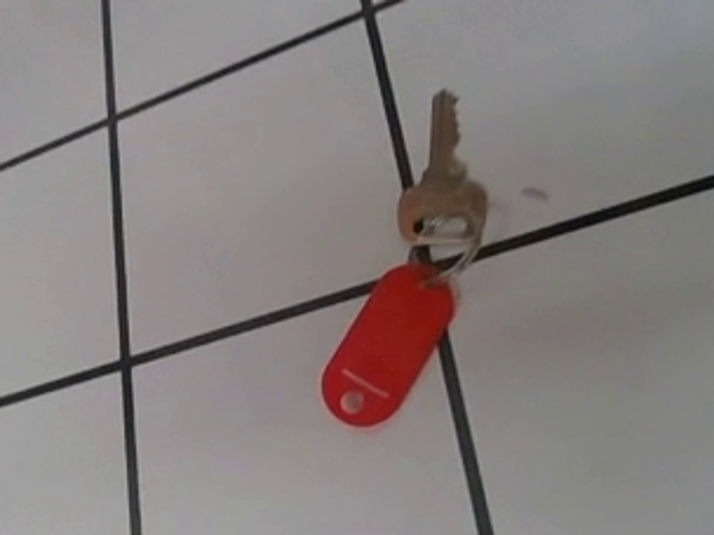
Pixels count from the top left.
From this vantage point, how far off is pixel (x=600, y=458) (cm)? 23 cm from the camera.
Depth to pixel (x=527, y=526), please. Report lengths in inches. It's 9 in away.
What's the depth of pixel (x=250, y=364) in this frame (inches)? About 11 in from the camera.
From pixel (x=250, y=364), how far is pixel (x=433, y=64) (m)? Somewhere around 0.11 m.
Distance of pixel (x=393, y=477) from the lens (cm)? That's 25 cm.
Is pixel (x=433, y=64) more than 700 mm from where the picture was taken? No.
